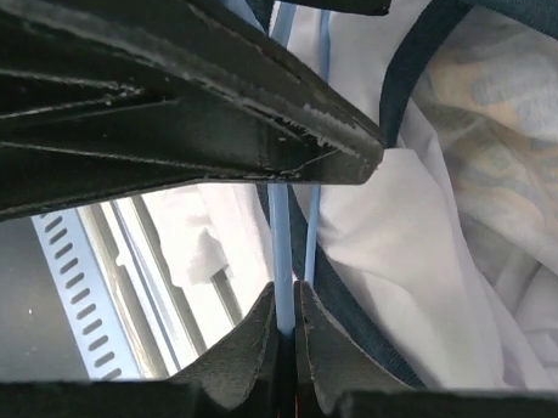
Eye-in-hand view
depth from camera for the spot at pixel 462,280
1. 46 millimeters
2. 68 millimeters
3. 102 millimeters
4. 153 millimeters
4.
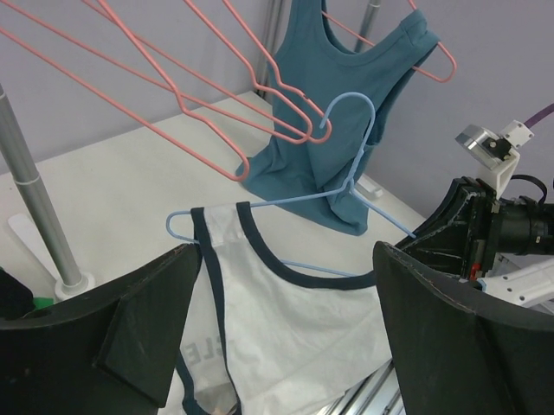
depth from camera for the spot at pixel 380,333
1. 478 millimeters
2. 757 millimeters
1.
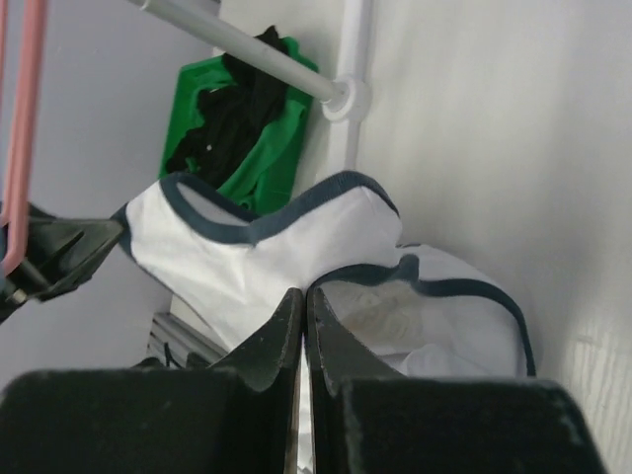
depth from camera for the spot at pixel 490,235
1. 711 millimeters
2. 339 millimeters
2.
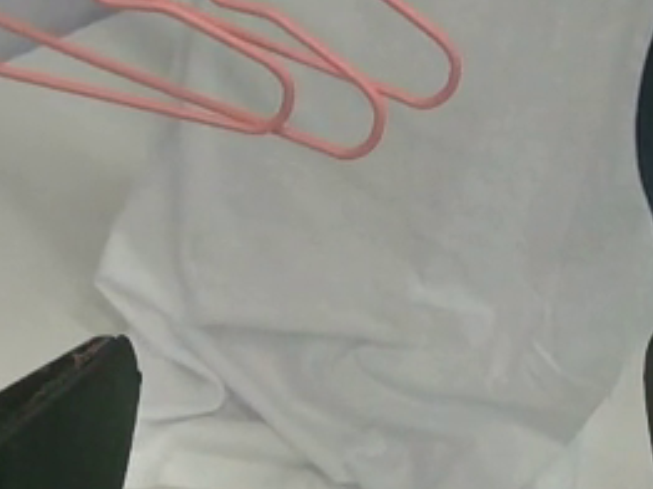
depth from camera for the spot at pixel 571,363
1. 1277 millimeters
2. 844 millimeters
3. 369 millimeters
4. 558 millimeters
4.
